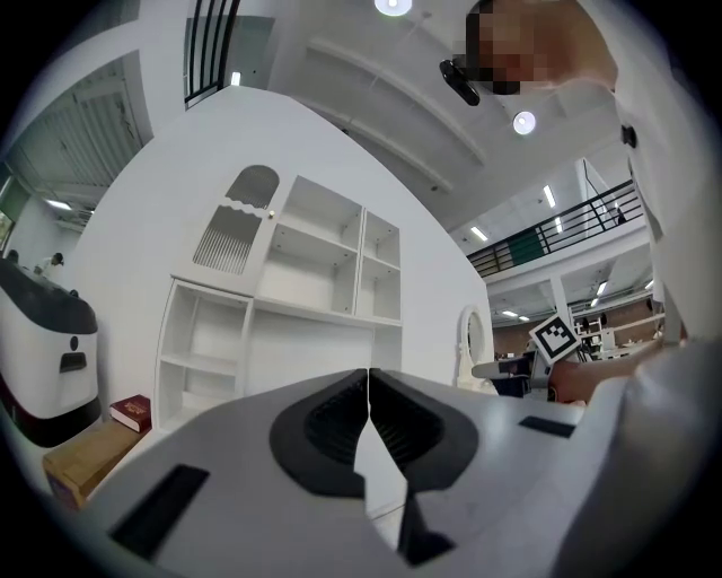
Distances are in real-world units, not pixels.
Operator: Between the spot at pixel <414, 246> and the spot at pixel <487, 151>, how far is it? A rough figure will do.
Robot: 500 centimetres
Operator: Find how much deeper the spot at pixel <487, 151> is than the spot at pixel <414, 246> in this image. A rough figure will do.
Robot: 193 centimetres
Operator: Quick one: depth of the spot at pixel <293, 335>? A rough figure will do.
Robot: 82 centimetres
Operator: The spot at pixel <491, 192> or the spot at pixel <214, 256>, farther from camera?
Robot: the spot at pixel <491, 192>
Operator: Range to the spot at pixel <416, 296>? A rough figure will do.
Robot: 129 centimetres
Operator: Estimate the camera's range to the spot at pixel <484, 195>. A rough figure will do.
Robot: 403 centimetres
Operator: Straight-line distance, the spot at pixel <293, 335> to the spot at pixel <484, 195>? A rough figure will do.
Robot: 584 centimetres
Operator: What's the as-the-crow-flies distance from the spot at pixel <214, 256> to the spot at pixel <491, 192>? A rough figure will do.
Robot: 598 centimetres
